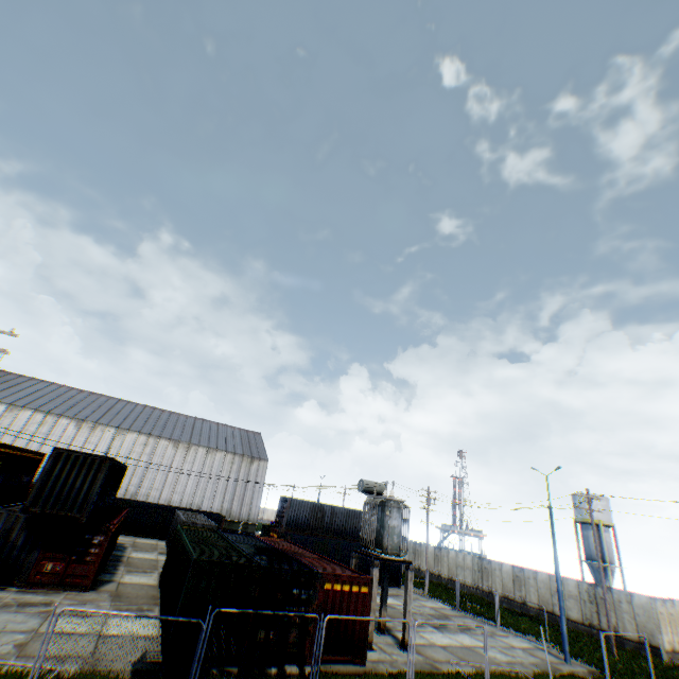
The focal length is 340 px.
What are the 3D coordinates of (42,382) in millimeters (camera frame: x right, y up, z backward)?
(-48776, -7068, -55844)

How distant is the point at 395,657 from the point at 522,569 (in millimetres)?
22976

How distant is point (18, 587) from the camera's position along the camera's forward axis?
1565 cm

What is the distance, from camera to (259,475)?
5556 centimetres

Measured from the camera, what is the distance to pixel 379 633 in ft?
58.7

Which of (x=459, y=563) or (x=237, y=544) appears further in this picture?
(x=459, y=563)

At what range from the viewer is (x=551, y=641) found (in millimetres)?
23047

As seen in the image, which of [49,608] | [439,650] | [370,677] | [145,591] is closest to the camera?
[370,677]

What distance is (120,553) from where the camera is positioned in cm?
2606

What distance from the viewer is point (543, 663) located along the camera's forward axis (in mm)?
17844

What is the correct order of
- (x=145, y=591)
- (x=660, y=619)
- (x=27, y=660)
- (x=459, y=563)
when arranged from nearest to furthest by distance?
(x=27, y=660), (x=145, y=591), (x=660, y=619), (x=459, y=563)

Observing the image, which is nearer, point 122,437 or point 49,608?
point 49,608

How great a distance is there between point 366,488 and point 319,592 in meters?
7.66

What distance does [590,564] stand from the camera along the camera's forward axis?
4194 cm

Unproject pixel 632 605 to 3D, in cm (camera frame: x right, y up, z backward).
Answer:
(2081, -1885, -2408)

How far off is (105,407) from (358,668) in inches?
2229

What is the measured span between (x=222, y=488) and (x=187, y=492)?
16.2 ft

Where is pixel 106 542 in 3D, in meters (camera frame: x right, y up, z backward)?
(-12.01, -10.48, -17.52)

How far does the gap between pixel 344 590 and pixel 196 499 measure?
4287 cm

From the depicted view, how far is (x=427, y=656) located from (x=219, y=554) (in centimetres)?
1097

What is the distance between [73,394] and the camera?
183 ft

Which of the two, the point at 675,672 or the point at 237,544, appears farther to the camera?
the point at 675,672

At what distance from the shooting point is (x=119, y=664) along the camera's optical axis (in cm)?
1072
